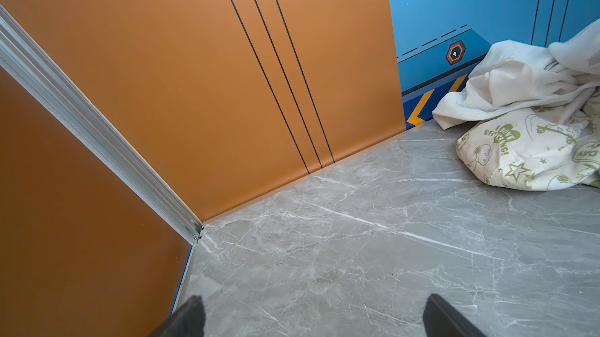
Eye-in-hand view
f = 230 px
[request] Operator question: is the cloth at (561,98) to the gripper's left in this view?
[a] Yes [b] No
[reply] b
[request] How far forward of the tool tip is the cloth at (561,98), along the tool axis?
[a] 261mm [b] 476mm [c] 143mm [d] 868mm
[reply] a
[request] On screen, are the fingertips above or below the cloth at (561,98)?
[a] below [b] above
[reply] a
